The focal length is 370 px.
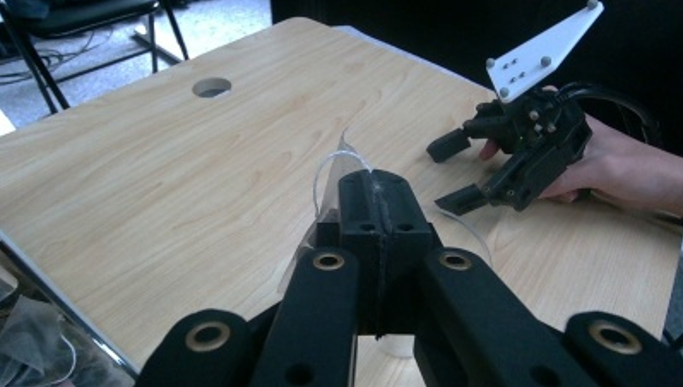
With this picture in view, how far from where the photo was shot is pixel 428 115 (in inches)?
18.03

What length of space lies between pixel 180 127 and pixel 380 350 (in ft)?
1.05

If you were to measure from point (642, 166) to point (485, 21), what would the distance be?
0.92 metres

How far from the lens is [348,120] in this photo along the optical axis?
44.2 centimetres

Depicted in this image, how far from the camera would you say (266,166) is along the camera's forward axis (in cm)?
38.2

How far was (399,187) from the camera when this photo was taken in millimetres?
111

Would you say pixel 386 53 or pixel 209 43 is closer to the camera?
pixel 386 53

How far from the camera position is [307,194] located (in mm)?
359

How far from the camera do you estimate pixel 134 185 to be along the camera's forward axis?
1.164 ft

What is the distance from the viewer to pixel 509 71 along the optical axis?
288mm

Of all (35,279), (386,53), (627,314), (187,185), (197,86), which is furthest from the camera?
(386,53)

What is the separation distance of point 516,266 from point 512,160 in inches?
3.53

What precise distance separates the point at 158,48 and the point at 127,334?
163.7cm

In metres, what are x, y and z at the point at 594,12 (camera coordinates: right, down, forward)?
(0.182, -0.130, 0.266)

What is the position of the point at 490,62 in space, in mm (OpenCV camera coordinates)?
(120, -106, 299)

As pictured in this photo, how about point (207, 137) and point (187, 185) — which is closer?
point (187, 185)

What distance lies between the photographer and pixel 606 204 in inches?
14.58

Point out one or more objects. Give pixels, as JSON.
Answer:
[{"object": "thin clear packet", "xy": [336, 168]}]
